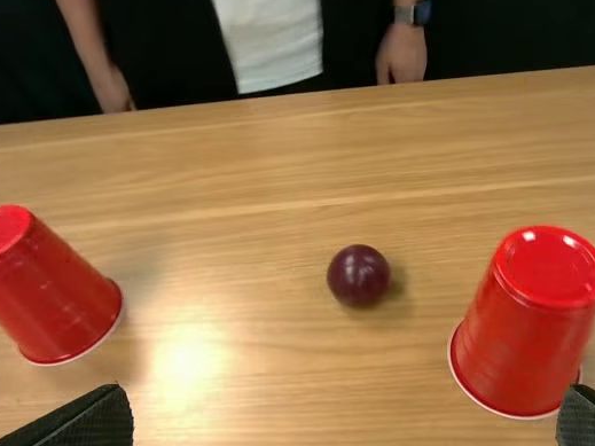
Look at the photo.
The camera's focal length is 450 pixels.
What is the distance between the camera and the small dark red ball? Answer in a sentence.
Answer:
Along the camera's viewing axis, the small dark red ball is 35.5 cm out.
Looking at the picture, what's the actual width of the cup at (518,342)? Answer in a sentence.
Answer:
The cup at (518,342) is roughly 7.0 cm across.
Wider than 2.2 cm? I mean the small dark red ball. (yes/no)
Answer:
yes
